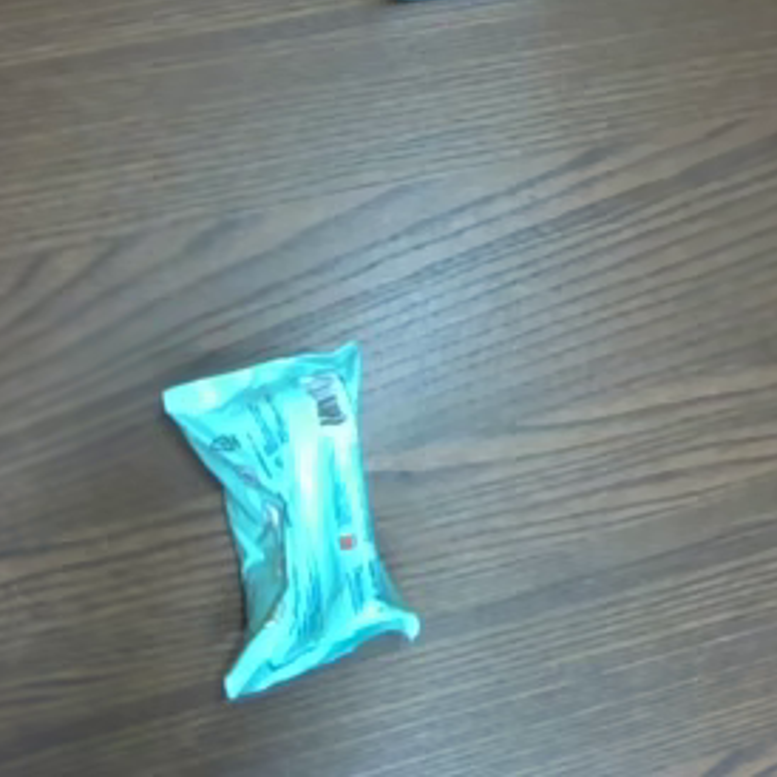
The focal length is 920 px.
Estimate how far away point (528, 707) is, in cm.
39.9
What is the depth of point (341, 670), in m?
0.391
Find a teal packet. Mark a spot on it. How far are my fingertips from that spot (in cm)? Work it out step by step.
Where the fingertips would meet: pixel (420, 595), depth ~ 9.5 cm
Teal packet: pixel (265, 418), depth ~ 37.8 cm
Forward = object depth - fingertip depth = 37.8 - 9.5 = 28.3 cm
Right of the fingertips ~ -6.7 cm
Down from the fingertips ~ 2.7 cm
Distance = sqrt(forward**2 + right**2 + down**2) = sqrt(28.3**2 + (-6.7)**2 + 2.7**2) = 29.2 cm
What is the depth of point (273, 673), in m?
0.361
